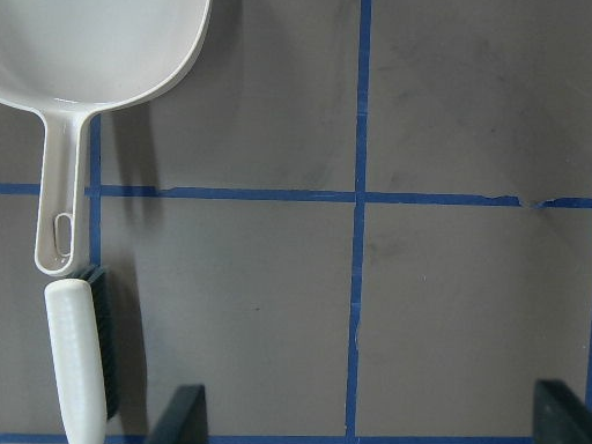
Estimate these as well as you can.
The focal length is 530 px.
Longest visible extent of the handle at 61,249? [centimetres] About 13.3 cm.
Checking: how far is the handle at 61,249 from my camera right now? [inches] About 17.6 in.
